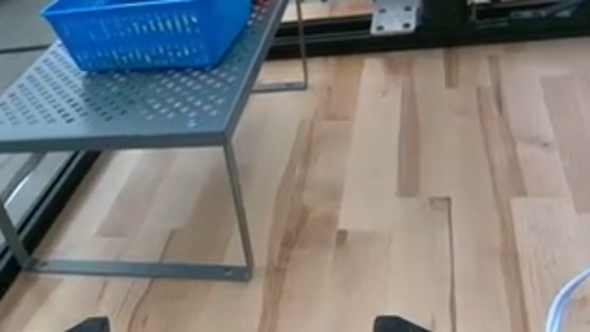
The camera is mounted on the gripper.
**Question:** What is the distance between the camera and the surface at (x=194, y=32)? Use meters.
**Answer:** Around 0.446m.

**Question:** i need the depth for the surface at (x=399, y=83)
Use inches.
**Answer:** 27.2in.

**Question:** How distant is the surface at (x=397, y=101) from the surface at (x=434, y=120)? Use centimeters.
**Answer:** Estimated: 5.2cm.

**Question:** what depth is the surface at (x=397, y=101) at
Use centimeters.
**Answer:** Looks like 65.8cm.

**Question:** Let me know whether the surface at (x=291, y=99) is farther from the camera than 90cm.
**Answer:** No

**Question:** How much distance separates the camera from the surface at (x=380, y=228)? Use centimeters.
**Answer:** Depth: 49.9cm.

